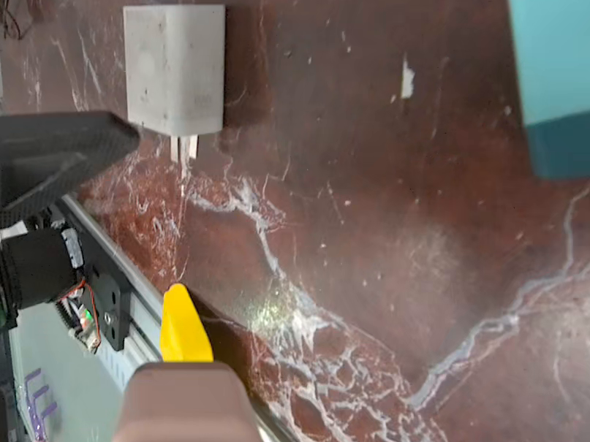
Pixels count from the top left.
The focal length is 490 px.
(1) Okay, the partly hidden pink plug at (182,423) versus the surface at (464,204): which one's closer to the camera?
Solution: partly hidden pink plug at (182,423)
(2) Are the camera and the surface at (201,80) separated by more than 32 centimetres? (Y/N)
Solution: N.
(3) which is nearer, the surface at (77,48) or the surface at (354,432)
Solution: surface at (354,432)
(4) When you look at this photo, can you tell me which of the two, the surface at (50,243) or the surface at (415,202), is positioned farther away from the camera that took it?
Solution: surface at (50,243)
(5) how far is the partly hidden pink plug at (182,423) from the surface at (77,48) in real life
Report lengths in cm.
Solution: 36.1
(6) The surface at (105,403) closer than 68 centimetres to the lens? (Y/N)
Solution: Y.
